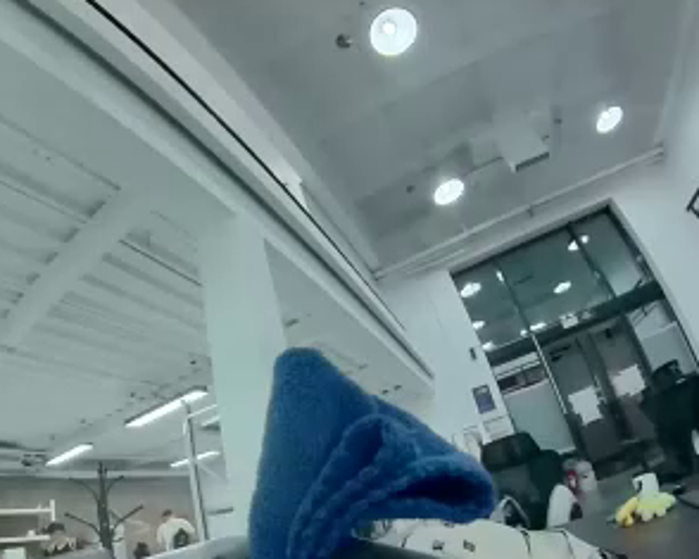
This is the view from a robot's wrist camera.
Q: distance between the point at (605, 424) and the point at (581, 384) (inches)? Roughly 30.9 in.
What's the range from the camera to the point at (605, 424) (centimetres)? Roughly 512.7 cm.
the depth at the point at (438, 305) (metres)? Roughly 6.854 m.
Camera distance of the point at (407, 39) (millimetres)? Roughly 3639 mm.
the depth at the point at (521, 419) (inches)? Roughly 224.0 in.
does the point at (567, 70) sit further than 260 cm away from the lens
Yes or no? Yes.
